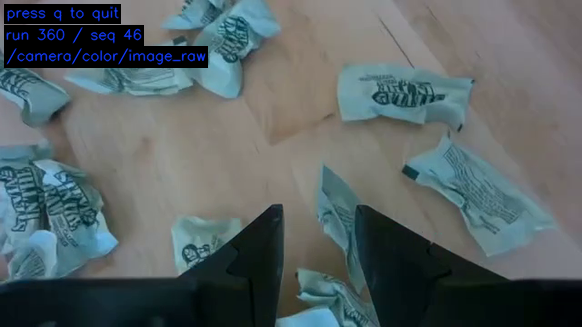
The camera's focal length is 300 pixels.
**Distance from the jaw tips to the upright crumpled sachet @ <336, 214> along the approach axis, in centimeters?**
0.9

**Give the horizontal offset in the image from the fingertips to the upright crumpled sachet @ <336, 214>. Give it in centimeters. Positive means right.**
0.7

